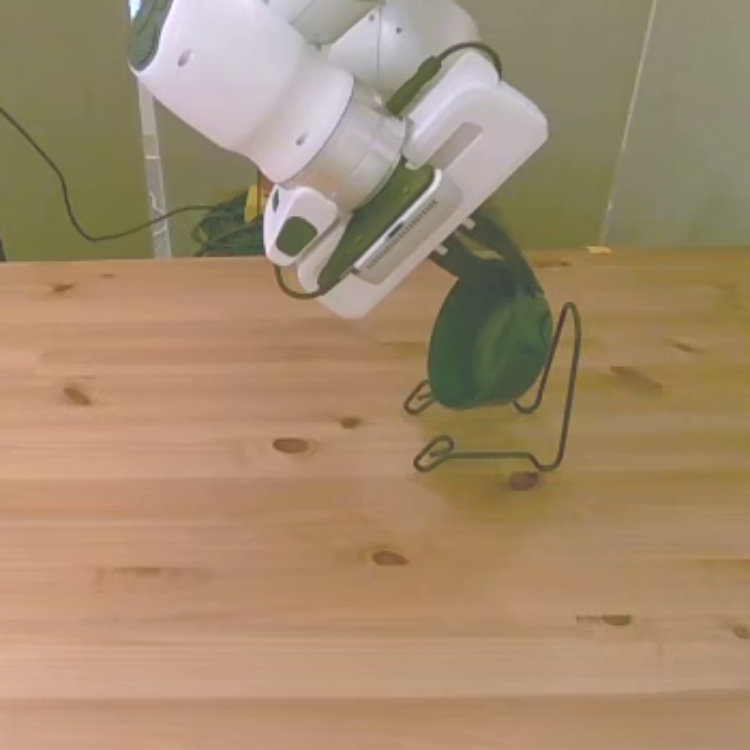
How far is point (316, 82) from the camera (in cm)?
51.7
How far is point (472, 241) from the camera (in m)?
0.60
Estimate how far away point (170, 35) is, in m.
0.49
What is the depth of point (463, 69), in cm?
53.2
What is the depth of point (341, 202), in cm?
54.7
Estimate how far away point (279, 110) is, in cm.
51.0
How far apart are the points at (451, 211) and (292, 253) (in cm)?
11.2
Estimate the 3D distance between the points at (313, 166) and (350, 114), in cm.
3.8
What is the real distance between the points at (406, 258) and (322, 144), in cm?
11.9
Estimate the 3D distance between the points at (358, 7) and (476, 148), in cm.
11.7
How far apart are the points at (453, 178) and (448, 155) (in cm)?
1.7
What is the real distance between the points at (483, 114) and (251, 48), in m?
0.15
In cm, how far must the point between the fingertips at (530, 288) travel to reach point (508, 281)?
2.5
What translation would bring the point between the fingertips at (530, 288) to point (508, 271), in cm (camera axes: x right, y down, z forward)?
-2.3, -1.2, -2.3
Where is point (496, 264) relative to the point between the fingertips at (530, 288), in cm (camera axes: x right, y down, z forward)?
-3.4, -1.6, -2.7
